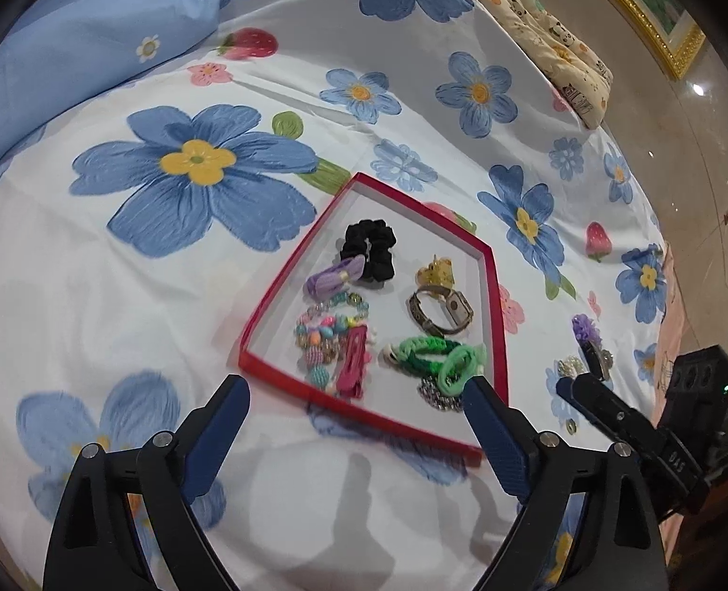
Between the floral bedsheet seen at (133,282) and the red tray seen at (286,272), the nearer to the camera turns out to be the floral bedsheet.
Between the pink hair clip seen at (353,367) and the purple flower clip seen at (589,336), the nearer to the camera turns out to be the pink hair clip.
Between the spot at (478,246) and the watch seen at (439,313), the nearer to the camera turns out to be the watch seen at (439,313).
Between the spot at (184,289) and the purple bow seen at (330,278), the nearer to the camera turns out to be the spot at (184,289).
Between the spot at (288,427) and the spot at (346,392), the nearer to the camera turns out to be the spot at (288,427).
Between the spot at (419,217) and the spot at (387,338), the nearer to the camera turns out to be the spot at (387,338).
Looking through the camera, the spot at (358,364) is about nineteen centimetres away.
